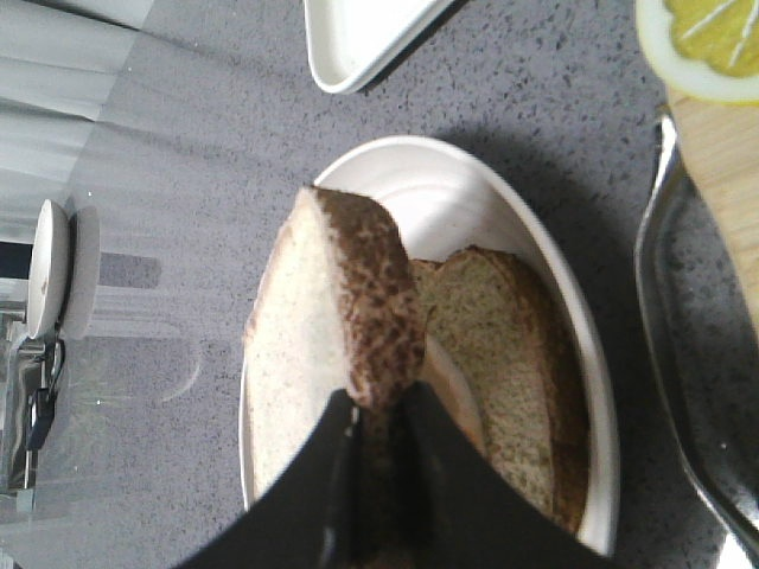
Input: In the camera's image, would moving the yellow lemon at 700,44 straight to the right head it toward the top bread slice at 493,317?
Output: no
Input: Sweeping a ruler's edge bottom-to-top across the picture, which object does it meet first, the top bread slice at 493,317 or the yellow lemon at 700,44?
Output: the top bread slice
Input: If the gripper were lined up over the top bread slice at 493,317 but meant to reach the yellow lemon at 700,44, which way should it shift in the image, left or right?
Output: right
